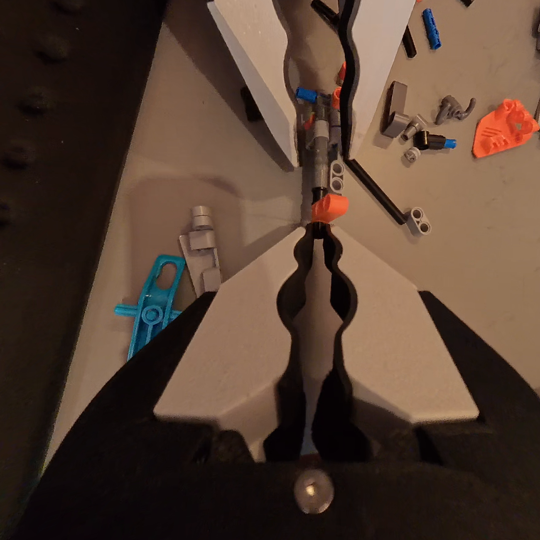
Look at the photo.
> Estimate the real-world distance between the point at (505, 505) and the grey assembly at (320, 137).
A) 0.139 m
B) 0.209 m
A)
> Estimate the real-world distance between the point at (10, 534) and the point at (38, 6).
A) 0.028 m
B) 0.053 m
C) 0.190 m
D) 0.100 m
C)
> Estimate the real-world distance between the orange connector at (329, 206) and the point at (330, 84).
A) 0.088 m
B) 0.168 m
A)
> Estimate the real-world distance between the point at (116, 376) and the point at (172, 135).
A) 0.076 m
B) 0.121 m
B)
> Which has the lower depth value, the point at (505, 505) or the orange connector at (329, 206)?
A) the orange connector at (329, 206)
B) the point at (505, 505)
B)
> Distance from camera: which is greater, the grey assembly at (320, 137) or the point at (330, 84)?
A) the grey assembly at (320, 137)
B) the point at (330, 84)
B)
